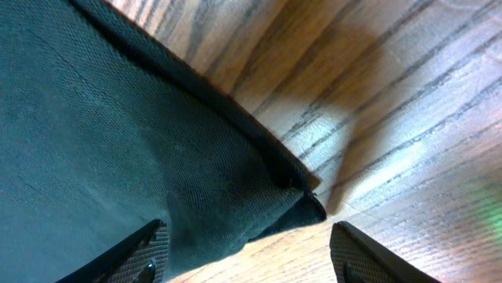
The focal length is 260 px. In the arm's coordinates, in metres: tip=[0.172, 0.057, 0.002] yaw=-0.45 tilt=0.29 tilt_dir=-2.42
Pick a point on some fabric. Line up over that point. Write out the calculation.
Fabric: at (131, 149)
Going straight down, the gripper lands at: (249, 225)
Offset right in the picture ≈ -0.044 m
Offset up in the picture ≈ 0.027 m
Picture right, in the arm's axes = (cos(yaw), sin(yaw)) = (cos(-0.45), sin(-0.45)) = (0.900, -0.435)
Picture up, in the arm's axes = (-sin(yaw), cos(yaw)) = (0.435, 0.900)
Move = offset right × picture right + offset up × picture up = -0.044 × (0.900, -0.435) + 0.027 × (0.435, 0.900) = (-0.028, 0.043) m
New position = tip + move = (0.172, 0.057) + (-0.028, 0.043) = (0.144, 0.100) m
Length of the move = √((-0.028)² + 0.043²) = 0.051 m
Already lined up (within 0.02 m)? 0.051 ≥ 0.02, so no
